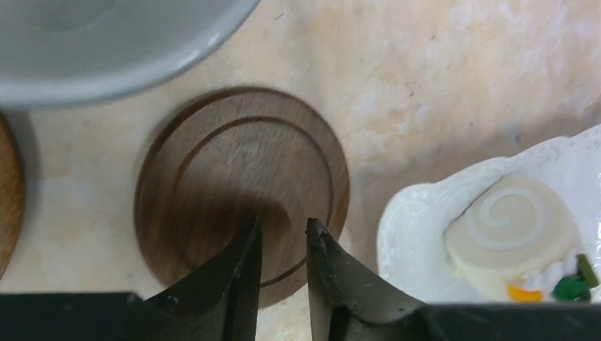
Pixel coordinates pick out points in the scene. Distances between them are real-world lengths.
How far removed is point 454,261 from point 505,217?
0.111 ft

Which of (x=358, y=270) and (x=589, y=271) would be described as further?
(x=589, y=271)

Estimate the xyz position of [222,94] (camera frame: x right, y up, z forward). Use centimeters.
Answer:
(-2.8, 2.7, 13.9)

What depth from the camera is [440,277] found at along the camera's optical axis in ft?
0.716

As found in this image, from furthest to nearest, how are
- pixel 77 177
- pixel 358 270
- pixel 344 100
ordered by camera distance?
pixel 344 100
pixel 77 177
pixel 358 270

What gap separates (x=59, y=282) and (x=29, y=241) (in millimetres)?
17

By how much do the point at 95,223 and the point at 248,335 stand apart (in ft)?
0.209

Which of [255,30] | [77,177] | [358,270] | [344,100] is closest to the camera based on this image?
[358,270]

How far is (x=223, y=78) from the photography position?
142 millimetres

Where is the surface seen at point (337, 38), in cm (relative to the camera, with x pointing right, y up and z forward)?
(1.5, 5.5, 16.3)

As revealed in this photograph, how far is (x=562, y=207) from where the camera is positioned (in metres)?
0.185

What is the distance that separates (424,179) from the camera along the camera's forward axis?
20.5 cm

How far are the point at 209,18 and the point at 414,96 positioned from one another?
0.154 m

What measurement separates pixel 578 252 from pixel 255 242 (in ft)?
0.482

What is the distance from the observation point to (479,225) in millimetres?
204

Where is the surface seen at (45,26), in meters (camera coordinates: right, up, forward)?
(-0.075, 0.042, 0.111)

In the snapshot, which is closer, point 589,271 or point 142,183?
point 142,183

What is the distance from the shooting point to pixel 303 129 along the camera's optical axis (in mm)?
156

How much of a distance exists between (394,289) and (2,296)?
7.0cm

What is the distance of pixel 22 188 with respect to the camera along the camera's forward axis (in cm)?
10.9

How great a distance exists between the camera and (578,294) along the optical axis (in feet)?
0.571

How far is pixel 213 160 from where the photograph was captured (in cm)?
14.0

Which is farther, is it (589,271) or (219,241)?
(589,271)
